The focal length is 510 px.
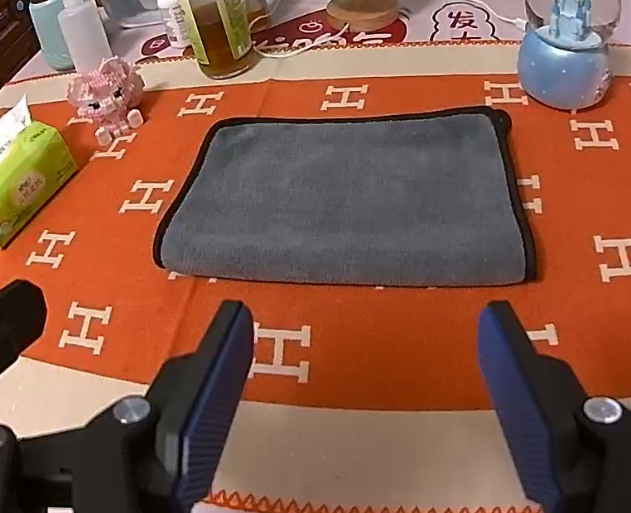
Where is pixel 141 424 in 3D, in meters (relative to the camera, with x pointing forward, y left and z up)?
(0.086, 0.032, -0.031)

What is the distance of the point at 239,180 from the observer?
454mm

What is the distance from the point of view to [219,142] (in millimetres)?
479

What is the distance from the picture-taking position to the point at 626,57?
49.3cm

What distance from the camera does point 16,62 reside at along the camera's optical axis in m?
1.510

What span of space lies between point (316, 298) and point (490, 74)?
0.329m

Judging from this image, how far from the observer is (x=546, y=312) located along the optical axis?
0.335 meters

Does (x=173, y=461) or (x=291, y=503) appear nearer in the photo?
(x=173, y=461)

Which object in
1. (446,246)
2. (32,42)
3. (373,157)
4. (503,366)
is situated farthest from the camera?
(32,42)

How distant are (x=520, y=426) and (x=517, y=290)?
0.273 meters

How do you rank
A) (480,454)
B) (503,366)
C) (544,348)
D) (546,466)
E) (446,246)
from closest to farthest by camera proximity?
(546,466) < (503,366) < (480,454) < (544,348) < (446,246)

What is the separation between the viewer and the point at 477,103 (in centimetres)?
48.3

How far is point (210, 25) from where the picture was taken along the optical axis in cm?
52.7

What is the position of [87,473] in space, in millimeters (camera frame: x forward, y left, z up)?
(73, 38, -37)

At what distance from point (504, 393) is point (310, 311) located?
0.270 meters

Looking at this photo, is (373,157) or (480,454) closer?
(480,454)

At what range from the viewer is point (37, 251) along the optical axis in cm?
46.2

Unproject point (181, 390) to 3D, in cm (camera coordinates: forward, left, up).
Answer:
(9.5, 2.6, -2.7)

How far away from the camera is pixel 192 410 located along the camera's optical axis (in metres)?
0.090

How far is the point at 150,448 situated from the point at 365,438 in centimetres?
24.7

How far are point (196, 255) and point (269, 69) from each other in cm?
30.0

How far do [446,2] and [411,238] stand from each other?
0.443 meters

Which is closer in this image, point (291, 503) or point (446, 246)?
point (291, 503)
